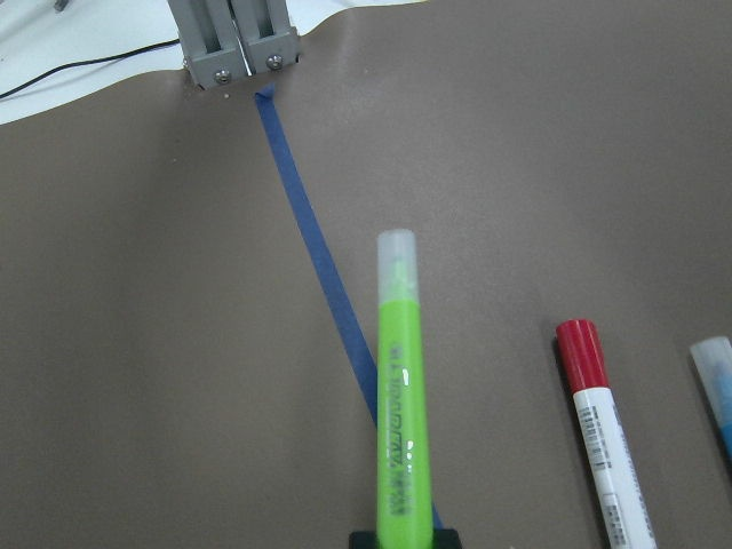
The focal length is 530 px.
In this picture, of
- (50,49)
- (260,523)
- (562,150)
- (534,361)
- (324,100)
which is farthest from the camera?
(50,49)

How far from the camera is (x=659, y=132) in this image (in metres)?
0.298

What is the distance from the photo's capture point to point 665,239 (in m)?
0.265

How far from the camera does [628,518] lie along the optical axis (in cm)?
19.3

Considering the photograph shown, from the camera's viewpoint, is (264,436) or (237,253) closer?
(264,436)

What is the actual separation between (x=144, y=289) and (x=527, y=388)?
190mm

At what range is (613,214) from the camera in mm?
273

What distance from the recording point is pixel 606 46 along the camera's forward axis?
0.335 metres

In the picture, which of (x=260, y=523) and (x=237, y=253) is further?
(x=237, y=253)

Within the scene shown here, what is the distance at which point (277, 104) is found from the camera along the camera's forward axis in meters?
0.325

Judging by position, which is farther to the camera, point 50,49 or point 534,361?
point 50,49

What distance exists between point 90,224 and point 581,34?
32.0 centimetres

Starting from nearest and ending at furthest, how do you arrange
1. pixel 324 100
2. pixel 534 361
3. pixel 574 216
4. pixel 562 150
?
pixel 534 361 → pixel 574 216 → pixel 562 150 → pixel 324 100

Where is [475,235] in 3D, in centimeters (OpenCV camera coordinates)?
(5.6, -2.1, 27.2)

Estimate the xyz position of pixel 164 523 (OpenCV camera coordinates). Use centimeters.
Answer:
(-8.1, 10.0, 21.4)

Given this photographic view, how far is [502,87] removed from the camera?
0.322 meters

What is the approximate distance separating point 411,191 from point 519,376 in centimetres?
11.4

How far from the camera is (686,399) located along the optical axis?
0.741 feet

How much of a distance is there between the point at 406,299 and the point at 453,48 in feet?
0.717

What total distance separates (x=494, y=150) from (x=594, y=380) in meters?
0.141

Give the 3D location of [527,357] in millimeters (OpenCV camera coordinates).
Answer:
(73, 36, 239)

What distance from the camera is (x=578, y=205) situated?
0.278 metres

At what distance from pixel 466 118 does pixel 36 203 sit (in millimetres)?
251
